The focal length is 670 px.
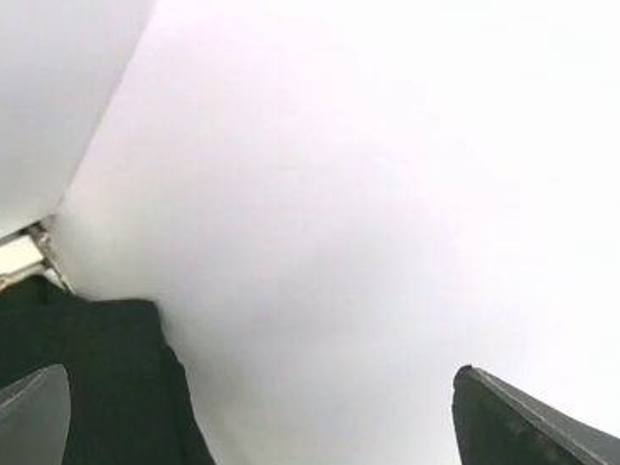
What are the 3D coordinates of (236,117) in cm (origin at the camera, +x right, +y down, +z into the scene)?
(-3.7, -5.8, 34.1)

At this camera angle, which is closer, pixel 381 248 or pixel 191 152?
pixel 381 248

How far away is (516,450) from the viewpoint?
0.111 metres

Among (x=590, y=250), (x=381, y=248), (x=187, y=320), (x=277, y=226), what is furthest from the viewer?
(x=187, y=320)

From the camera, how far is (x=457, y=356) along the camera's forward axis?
1.001 feet

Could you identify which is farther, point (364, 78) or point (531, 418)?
point (364, 78)

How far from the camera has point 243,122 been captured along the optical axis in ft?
1.113

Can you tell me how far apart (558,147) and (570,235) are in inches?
1.32

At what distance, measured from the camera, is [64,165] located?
424 mm

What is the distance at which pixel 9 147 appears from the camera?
1.178 ft

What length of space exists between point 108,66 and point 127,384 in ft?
0.576

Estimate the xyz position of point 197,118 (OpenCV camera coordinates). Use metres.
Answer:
(-0.060, -0.060, 0.358)

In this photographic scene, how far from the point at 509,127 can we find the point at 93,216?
0.970 ft

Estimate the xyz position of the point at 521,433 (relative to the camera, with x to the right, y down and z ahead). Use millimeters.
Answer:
(35, 33, 109)

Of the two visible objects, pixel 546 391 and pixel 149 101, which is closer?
pixel 546 391

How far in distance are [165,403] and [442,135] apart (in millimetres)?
215

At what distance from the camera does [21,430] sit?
0.114 meters

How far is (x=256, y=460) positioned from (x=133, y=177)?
0.200 meters

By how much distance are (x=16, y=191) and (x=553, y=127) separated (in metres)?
0.314

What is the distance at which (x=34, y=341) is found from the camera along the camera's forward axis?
13.71 inches

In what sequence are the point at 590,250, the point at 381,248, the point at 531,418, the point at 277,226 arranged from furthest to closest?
the point at 277,226
the point at 381,248
the point at 590,250
the point at 531,418

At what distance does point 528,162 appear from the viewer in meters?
0.258

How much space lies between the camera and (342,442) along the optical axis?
0.370 m
